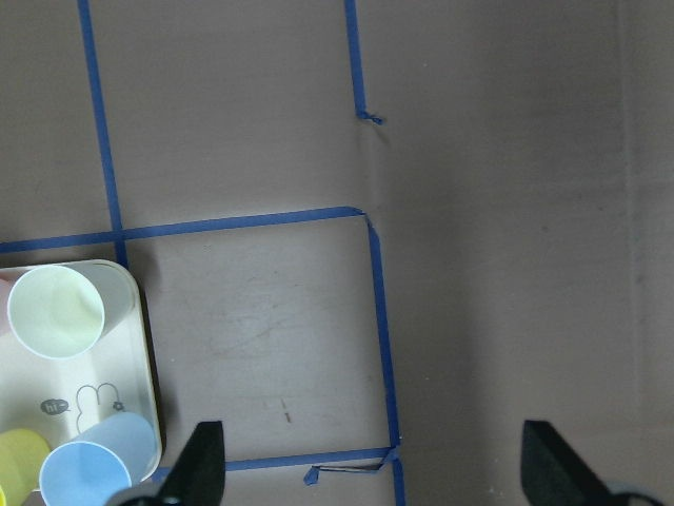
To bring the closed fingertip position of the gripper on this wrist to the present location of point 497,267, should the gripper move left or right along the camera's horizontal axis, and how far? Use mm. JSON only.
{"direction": "right", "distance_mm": 136}

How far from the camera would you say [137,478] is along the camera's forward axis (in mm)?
419

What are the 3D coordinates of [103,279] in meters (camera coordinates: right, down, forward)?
(-0.198, 0.021, 0.411)

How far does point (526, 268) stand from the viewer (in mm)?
460

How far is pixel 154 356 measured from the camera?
1.567 ft

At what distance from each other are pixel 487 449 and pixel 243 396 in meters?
0.244

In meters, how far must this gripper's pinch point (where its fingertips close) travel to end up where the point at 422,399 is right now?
0.333

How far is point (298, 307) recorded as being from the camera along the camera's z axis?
46.8cm

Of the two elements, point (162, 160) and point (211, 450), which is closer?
point (211, 450)

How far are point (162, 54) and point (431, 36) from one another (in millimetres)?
243

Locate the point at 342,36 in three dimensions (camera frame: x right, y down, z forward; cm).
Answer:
(0.3, -19.6, 43.9)

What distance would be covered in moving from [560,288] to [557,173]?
0.107 meters

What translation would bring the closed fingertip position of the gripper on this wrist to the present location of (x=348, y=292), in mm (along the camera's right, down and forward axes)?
(-4, -22, 305)

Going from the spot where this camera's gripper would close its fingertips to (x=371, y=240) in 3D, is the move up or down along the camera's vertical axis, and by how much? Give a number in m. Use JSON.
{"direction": "up", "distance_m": 0.071}

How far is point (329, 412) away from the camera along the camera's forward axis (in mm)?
478

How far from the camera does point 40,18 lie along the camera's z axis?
44.2 cm

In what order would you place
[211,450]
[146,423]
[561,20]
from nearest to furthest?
[211,450], [561,20], [146,423]

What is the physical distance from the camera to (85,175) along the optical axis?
458mm

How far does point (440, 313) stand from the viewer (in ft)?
1.528

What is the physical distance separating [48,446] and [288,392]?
0.248 metres

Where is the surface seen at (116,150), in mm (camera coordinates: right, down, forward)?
(-208, -98, 454)

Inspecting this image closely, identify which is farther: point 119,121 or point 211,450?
point 119,121

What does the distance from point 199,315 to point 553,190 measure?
0.353m

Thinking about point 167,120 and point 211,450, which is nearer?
point 211,450

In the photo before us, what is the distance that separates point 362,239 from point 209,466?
344 millimetres

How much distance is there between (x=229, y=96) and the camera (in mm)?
447

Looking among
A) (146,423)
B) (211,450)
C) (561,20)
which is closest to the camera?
(211,450)
